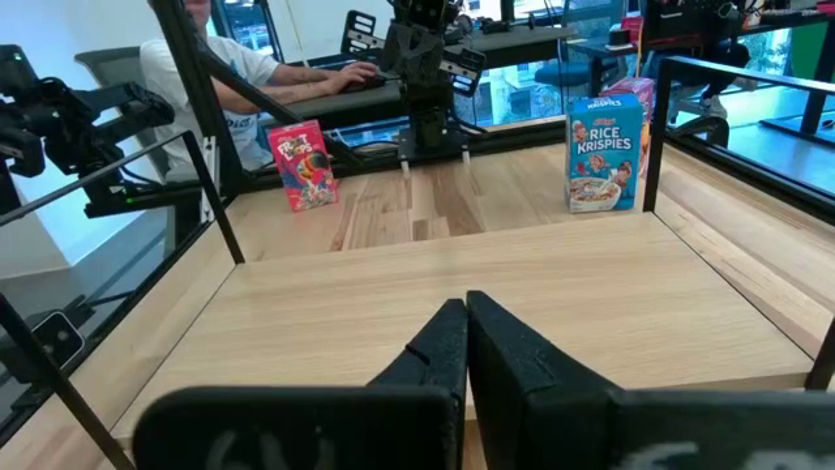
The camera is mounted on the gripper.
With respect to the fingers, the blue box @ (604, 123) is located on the right.
